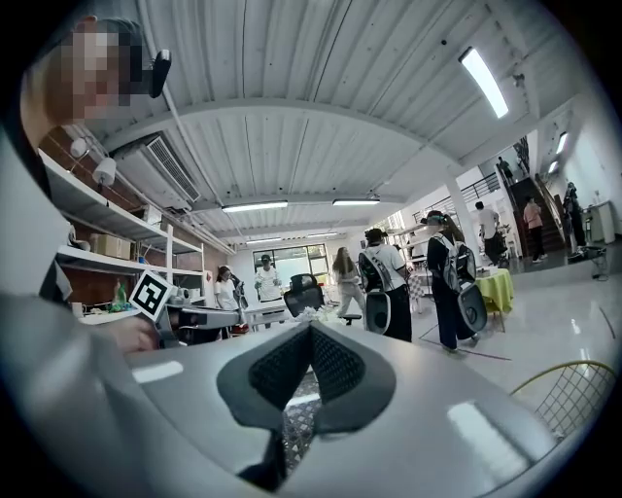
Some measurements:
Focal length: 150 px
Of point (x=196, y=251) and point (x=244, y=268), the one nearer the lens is point (x=196, y=251).
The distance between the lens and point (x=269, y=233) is four hundred fifty-four centimetres.
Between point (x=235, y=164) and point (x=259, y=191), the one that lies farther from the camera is point (x=259, y=191).
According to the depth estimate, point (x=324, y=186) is two hundred eighty-seven centimetres from the camera.
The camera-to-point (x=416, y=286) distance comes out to two hundred thirty-three centimetres.
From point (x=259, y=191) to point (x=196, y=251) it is one hundred sixty centimetres.
